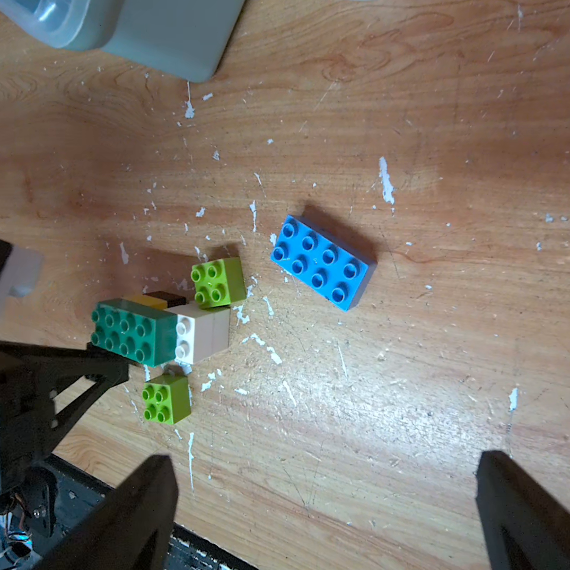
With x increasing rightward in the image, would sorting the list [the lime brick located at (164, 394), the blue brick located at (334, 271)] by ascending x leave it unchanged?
Yes.
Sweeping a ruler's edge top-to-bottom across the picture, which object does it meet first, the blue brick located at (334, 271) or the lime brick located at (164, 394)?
The blue brick.
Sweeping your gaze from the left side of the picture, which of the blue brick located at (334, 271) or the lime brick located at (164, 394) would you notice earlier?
The lime brick.
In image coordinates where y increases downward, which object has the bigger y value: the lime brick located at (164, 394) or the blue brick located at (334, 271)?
The lime brick.
